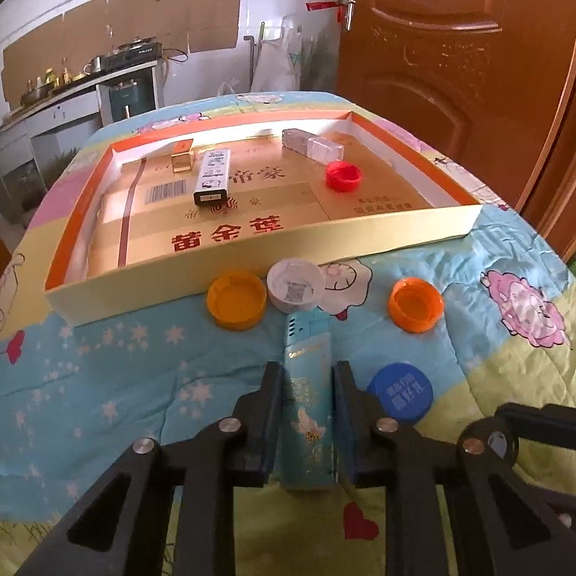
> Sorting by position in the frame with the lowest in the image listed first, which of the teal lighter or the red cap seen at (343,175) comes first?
The teal lighter.
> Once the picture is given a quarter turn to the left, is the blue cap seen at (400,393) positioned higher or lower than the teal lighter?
Higher.
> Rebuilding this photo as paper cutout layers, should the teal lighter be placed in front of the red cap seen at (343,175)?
Yes.
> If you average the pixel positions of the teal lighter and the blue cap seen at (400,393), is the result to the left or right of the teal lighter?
Right.
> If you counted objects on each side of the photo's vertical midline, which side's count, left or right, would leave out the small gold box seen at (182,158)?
Right.
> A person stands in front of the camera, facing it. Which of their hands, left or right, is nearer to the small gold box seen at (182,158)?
Right.
